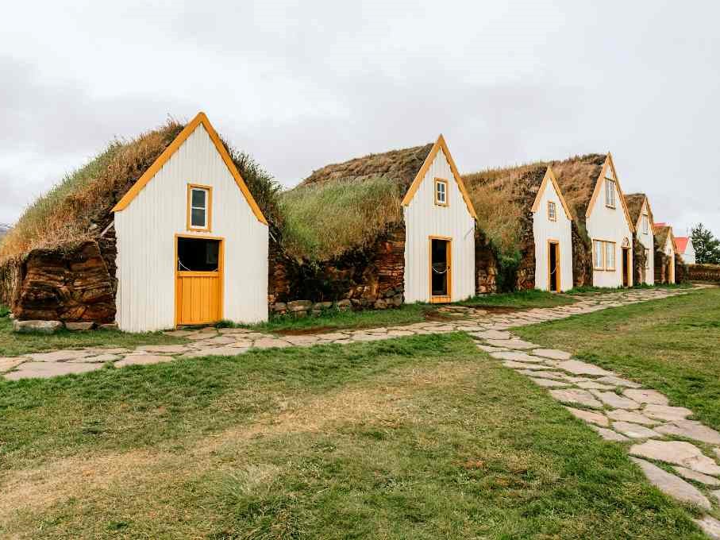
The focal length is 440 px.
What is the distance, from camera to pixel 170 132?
1137cm

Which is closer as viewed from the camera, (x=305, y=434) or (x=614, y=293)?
(x=305, y=434)

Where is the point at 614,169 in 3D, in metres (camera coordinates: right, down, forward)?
(15.52, -6.15, 27.08)

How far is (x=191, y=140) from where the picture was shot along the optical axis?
10974mm

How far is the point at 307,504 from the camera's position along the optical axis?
3005 millimetres

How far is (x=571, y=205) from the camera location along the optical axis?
985 inches

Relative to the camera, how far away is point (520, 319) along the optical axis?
12.7 metres

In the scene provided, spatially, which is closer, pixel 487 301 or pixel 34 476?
pixel 34 476

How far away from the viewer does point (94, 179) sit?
10.9 metres

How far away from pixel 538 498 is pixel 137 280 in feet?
31.0

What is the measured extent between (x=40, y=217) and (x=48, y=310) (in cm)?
359

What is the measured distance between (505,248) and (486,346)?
11410 millimetres

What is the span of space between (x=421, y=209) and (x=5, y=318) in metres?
12.7

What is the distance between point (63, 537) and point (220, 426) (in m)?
1.98

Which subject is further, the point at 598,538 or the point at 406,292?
the point at 406,292

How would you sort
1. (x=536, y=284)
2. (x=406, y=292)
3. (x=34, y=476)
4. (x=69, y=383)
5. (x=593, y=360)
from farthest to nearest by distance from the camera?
(x=536, y=284) → (x=406, y=292) → (x=593, y=360) → (x=69, y=383) → (x=34, y=476)

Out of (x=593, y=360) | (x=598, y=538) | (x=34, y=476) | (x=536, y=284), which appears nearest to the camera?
(x=598, y=538)

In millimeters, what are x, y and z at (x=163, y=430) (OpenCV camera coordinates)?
(-2065, 1691, 4521)

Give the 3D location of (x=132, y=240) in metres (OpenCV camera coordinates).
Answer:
(-5.26, -0.69, 9.93)

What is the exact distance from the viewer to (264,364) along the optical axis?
6842 mm

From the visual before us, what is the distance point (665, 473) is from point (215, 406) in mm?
4502

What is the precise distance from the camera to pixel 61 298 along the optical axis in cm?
908

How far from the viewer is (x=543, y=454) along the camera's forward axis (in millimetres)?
3847
